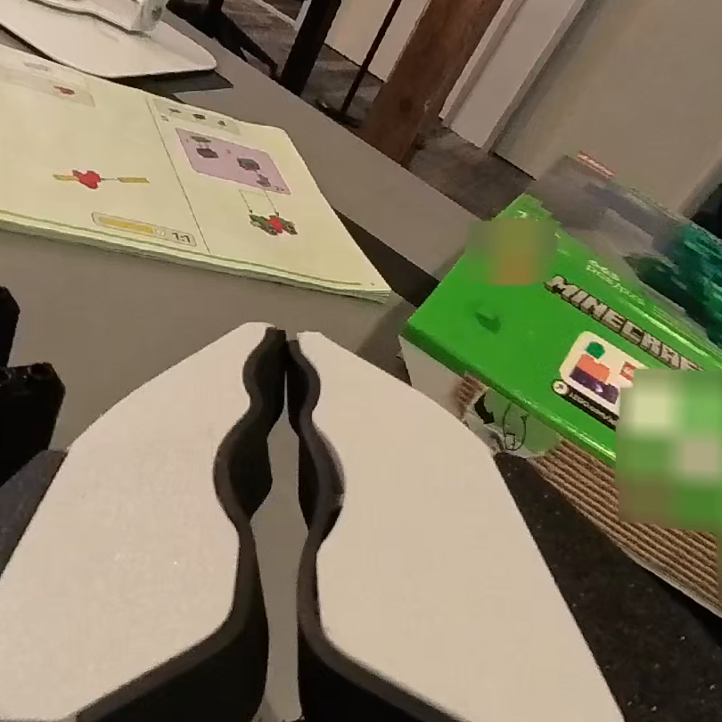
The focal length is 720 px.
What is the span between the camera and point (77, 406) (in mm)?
215

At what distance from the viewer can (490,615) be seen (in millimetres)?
75

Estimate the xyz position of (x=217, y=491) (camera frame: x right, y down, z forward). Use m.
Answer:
(-0.018, 0.016, 0.087)

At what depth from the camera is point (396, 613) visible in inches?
2.89

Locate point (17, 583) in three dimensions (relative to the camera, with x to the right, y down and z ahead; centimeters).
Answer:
(-3.7, 2.4, 7.2)

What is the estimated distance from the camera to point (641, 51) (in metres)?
3.449

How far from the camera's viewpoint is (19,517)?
0.080 m

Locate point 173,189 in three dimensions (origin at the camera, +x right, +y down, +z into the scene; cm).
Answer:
(-9.5, -8.4, 34.9)

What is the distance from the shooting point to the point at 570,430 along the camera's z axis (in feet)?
0.762

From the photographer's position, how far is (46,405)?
135mm

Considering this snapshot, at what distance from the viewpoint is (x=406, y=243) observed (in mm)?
449

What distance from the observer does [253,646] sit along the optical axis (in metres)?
0.070
